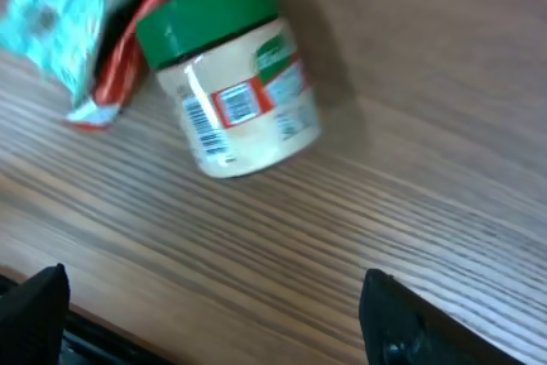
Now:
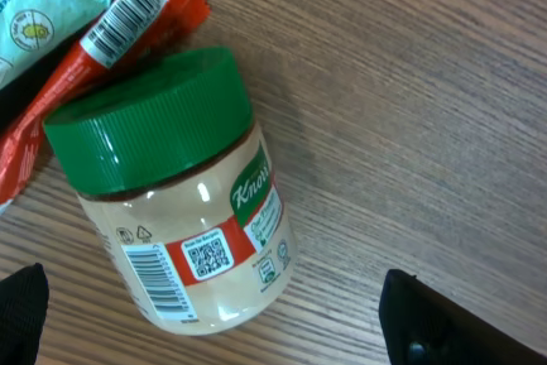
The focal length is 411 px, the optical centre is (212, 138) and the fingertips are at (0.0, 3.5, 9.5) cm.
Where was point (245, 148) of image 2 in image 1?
[268, 30]
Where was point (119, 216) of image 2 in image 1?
[179, 76]
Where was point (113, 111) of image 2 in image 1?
[172, 2]
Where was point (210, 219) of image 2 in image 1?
[239, 75]
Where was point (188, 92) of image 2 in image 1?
out of view
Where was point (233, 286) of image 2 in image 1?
[259, 131]
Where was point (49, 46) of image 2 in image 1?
out of view
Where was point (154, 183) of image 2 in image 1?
[200, 47]
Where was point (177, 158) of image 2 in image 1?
[214, 30]
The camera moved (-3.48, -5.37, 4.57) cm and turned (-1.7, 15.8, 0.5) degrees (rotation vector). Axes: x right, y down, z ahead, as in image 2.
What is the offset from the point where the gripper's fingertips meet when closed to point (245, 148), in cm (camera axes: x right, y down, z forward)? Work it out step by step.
In image 1: (268, 30)
Lens distortion: small
Corrected for the turn = (268, 30) rotated by (1.7, -15.8, -0.5) degrees = (153, 17)
Shift in y = 17 - 148 = -131 px
Pixels from centre = 17 - 138 = -121 px
Depth = (focal length * move down - pixels from centre * move ahead) / shift = (411 * (-5.37) - (-121) * 4.57) / (-131) = (-2207.07 - (-552.97)) / (-131) = -1654.1 / (-131) = 12.6 cm
Right of the camera = (x - centre x) * depth / focal length = (245 - 212) * 12.6 / 411 = 1.0 cm
Down from the camera = (y - centre y) * depth / focal length = (148 - 138) * 12.6 / 411 = 0.3 cm
Offset = (right, down, depth) - fingertips = (1.0, 0.3, 12.6) - (0.0, 3.5, 9.5) = (1.0, -3.2, 3.1) cm
Is that point where the fingertips would close? no
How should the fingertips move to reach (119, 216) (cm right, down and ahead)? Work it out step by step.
In image 1: (179, 76)
Lens distortion: small
Corrected for the turn = (179, 76) rotated by (1.7, -15.8, -0.5) degrees = (58, 60)
Shift in y = 60 - 216 = -156 px
Pixels from centre = 60 - 138 = -78 px
Depth = (focal length * move down - pixels from centre * move ahead) / shift = (411 * (-5.37) - (-78) * 4.57) / (-156) = (-2207.07 - (-356.46)) / (-156) = -1850.61 / (-156) = 11.9 cm
Right of the camera = (x - centre x) * depth / focal length = (119 - 212) * 11.9 / 411 = -2.7 cm
Down from the camera = (y - centre y) * depth / focal length = (216 - 138) * 11.9 / 411 = 2.3 cm
Offset = (right, down, depth) - fingertips = (-2.7, 2.3, 11.9) - (0.0, 3.5, 9.5) = (-2.7, -1.2, 2.4) cm
Is that point where the fingertips would close? no
